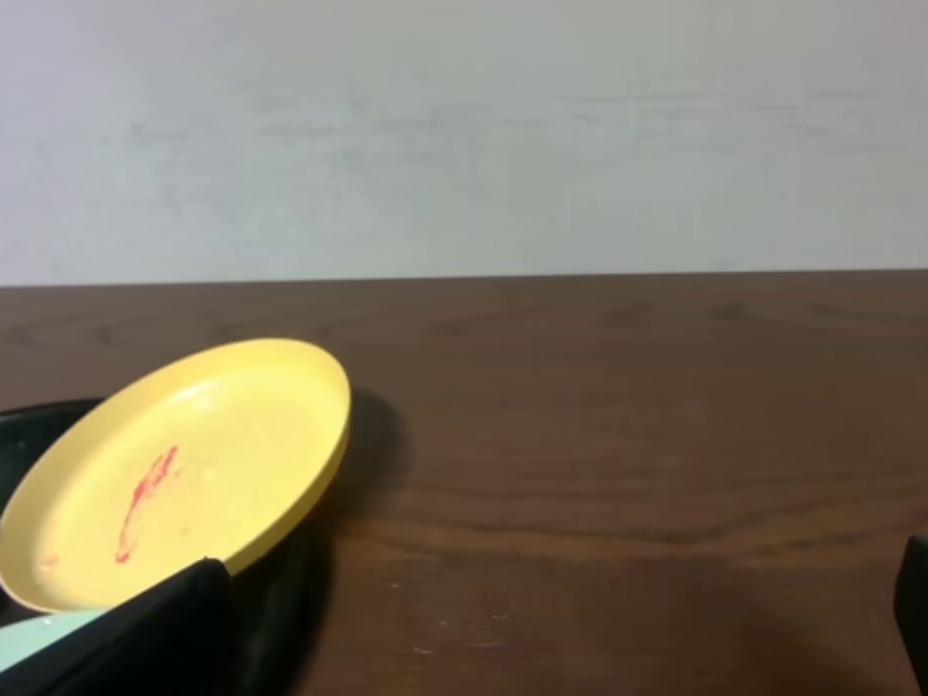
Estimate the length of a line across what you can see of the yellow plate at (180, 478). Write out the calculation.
Actual span ~ 17.4 cm
Edges: (1, 522), (346, 426)
Apparent span = sqrt((346 - 1)**2 + (522 - 426)**2) = 358 px
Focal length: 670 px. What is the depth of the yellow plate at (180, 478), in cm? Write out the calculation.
Distance = focal length * actual span / apparent span = 670 * 17.4 / 358 = 32.6 cm
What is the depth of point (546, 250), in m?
0.62
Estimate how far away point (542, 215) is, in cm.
60.6
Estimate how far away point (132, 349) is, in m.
0.55
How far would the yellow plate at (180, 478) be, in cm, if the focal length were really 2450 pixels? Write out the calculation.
Distance = focal length * actual span / apparent span = 2450 * 17.4 / 358 = 119.1 cm
